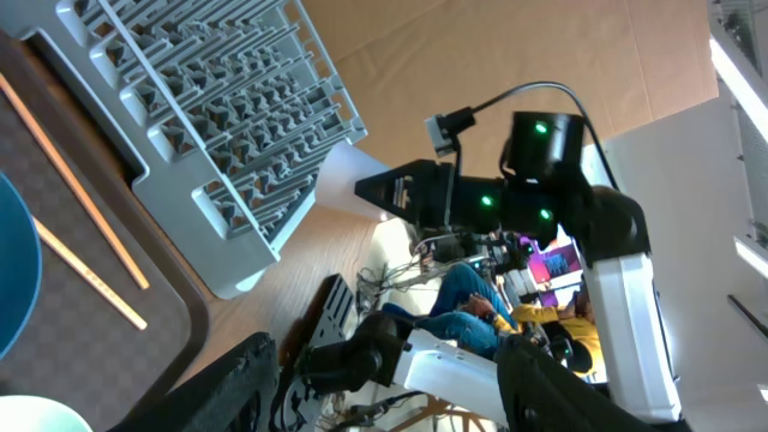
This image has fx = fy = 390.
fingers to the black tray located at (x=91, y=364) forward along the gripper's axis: 0.159m.
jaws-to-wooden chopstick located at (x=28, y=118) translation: 0.309m to the left, 0.002m up, 0.264m forward.
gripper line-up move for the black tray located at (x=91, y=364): 0.241m to the left, 0.175m down.
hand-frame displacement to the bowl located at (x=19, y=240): 0.252m to the left, 0.059m down, 0.159m forward.
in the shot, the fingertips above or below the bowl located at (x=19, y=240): Below.
